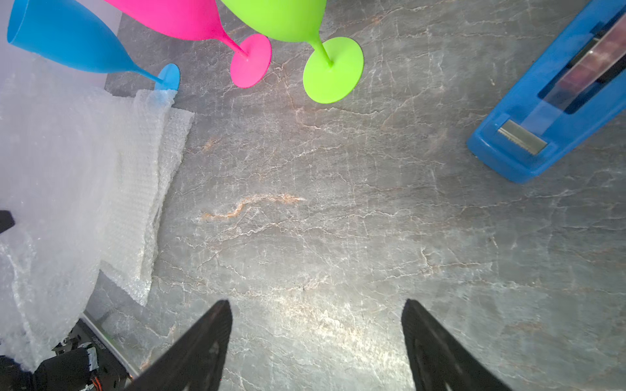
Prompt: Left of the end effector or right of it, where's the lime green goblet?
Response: left

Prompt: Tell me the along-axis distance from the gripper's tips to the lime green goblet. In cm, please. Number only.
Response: 12.9

